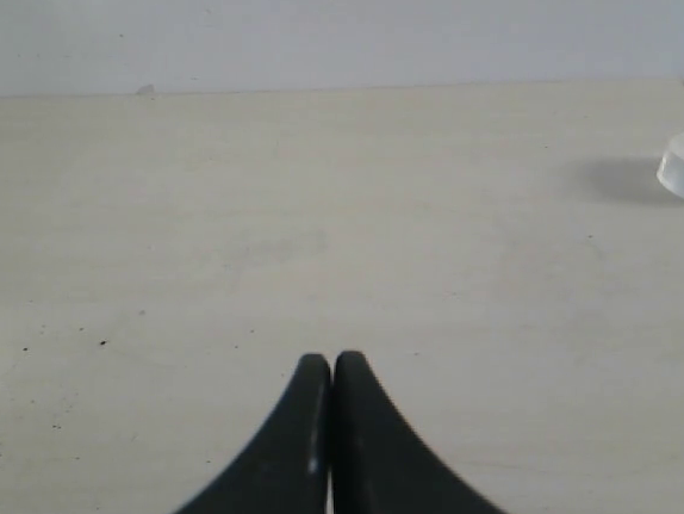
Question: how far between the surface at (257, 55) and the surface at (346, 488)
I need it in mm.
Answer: 618mm

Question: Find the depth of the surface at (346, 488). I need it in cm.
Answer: 8.9cm

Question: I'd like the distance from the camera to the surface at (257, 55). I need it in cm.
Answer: 64.3cm

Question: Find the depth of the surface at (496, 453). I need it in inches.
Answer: 11.7in

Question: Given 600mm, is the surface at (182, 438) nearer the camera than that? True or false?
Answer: true

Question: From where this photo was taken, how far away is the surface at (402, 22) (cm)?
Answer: 61.7cm

